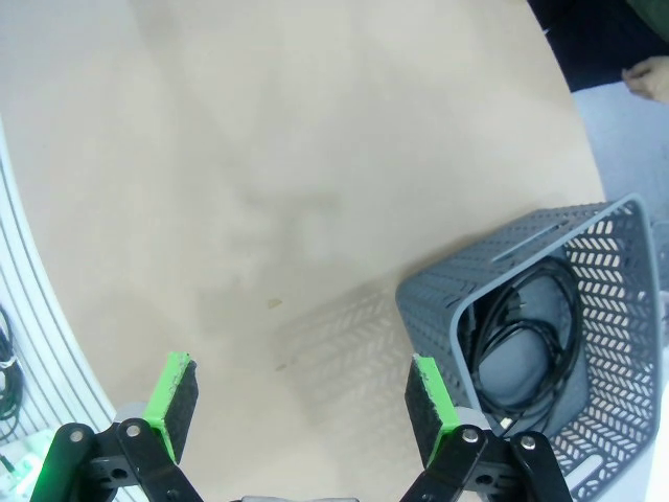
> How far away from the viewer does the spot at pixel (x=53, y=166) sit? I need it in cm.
27.5 cm
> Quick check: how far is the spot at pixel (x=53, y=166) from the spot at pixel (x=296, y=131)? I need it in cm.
23.0 cm
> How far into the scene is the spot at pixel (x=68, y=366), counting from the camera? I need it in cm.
29.1 cm
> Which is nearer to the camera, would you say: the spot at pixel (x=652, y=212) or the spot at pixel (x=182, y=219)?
the spot at pixel (x=182, y=219)
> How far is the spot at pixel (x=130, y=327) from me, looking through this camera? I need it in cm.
30.1 cm
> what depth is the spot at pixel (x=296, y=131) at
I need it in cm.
31.3 cm
